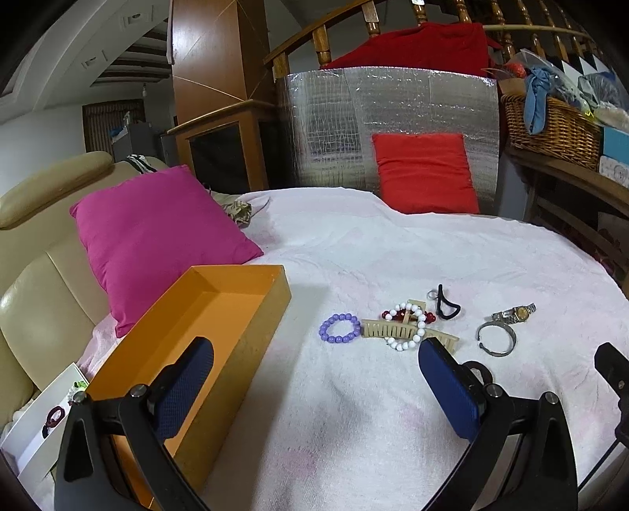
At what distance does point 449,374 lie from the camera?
0.074 meters

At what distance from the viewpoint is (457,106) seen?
73.0cm

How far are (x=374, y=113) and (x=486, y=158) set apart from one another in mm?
558

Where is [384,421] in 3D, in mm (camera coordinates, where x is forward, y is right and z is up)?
(201, 70, -152)

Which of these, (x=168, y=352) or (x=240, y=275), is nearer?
(x=168, y=352)

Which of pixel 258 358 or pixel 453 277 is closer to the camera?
pixel 258 358

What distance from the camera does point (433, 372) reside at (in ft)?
0.292

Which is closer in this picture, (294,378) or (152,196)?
(294,378)

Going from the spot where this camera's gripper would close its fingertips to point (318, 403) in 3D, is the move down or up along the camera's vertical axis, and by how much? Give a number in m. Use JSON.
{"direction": "down", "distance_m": 0.108}

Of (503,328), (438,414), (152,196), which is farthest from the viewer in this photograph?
(152,196)

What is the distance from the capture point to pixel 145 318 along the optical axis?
1.021 feet

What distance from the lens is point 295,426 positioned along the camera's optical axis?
211 millimetres

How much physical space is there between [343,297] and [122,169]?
90.7 centimetres

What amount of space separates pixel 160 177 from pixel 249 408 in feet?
1.861

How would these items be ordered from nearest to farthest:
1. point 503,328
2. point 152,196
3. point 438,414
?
point 438,414 → point 503,328 → point 152,196

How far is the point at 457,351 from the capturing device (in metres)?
0.256

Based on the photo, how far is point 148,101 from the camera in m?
3.131

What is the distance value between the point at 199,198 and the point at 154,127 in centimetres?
452.4

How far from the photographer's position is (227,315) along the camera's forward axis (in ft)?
1.232

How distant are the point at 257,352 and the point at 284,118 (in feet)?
3.405

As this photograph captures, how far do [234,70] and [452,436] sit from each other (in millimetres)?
1184

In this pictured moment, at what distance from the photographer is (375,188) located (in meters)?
1.050

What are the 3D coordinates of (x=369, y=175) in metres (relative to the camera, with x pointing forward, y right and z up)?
(1.028, 0.254, 0.431)

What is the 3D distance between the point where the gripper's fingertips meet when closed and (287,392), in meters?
0.159

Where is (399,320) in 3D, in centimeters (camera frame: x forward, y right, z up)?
(30.4, 11.4, -6.8)

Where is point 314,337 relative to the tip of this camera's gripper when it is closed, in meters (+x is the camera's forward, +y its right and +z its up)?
(0.186, 0.001, -0.056)

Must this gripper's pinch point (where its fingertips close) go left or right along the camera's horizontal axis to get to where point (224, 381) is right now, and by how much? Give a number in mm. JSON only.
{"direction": "left", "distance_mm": 92}
